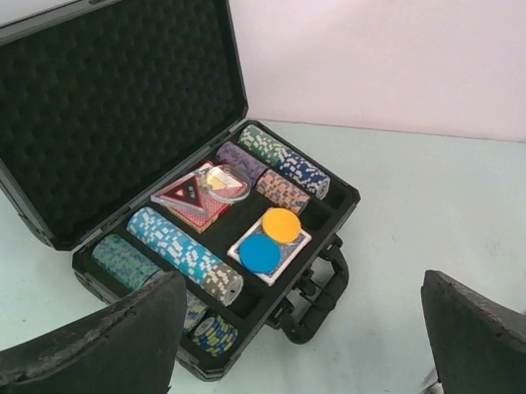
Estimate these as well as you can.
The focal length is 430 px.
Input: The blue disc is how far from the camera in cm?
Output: 50.8 cm
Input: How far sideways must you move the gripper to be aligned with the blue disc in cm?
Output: left 5.4 cm
